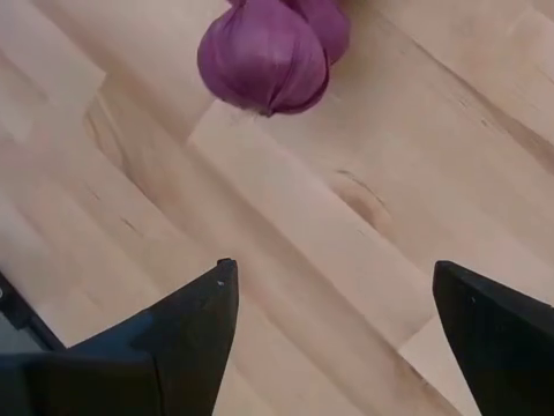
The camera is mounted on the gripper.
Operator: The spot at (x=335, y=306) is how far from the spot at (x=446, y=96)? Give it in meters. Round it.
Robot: The distance is about 0.14 meters.
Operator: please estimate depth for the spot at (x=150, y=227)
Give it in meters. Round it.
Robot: Around 0.27 meters.
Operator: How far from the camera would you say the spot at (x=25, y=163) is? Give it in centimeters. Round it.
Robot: Approximately 31 centimeters.
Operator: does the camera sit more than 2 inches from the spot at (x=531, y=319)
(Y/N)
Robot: Y
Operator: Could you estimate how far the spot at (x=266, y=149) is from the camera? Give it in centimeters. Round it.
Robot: Maybe 24 centimeters.
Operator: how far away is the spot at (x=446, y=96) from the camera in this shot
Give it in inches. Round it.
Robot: Around 8 inches.
